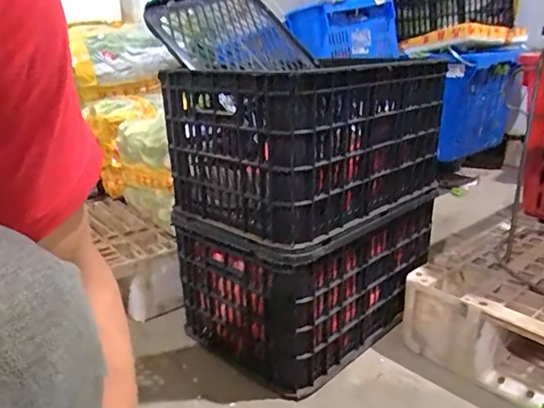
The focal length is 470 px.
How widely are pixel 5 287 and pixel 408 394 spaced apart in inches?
29.94

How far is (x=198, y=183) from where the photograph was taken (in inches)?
33.17

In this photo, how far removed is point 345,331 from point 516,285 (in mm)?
312

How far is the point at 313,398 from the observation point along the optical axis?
81.0 cm

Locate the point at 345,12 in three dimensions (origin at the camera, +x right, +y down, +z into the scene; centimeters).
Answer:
(21.8, -56.5, 140.4)

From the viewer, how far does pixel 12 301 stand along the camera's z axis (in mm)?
189

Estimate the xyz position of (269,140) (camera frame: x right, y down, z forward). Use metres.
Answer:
(-0.003, -0.092, 0.685)

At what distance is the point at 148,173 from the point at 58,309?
3.020 feet

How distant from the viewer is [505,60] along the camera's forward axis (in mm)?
1637

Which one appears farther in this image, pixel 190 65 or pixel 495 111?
pixel 495 111

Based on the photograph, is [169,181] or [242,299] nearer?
[242,299]

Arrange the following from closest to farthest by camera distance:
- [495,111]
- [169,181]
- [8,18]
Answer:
1. [8,18]
2. [169,181]
3. [495,111]

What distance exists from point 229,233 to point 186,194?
135mm

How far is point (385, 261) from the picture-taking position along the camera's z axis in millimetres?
926

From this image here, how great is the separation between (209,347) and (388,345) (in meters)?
0.348

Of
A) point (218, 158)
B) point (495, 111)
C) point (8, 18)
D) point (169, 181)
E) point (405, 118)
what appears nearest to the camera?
point (8, 18)

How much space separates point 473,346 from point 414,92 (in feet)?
1.456

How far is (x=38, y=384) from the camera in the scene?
0.189 m

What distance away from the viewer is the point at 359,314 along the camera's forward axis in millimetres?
891

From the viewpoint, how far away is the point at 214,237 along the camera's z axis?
0.828m

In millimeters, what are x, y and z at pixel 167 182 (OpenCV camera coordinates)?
(-229, -47, 1042)

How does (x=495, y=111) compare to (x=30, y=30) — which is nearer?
(x=30, y=30)

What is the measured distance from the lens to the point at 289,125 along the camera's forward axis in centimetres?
67.2
